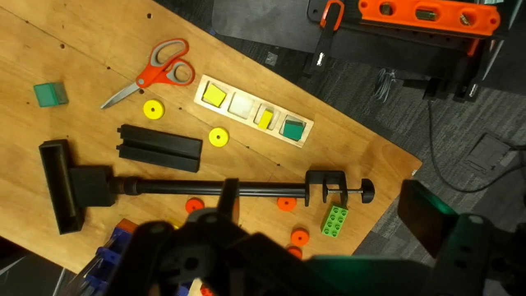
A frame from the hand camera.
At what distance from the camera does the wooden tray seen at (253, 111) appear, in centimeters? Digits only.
54.1
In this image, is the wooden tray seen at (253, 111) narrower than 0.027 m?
No
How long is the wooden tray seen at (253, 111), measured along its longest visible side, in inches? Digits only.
8.5
